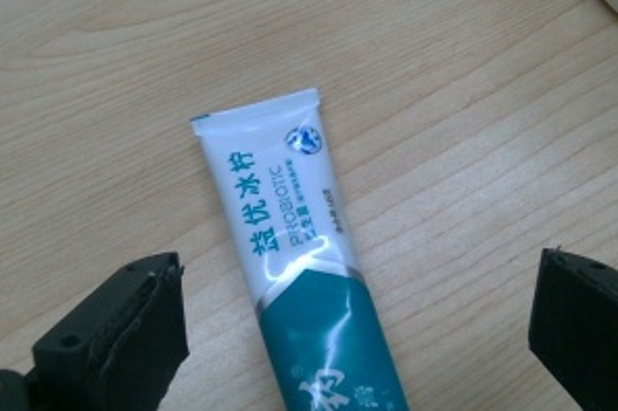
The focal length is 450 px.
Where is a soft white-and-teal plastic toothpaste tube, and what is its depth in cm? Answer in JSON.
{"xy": [264, 140], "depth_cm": 15.5}
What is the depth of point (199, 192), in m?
0.166
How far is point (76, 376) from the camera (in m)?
0.062
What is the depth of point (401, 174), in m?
0.161
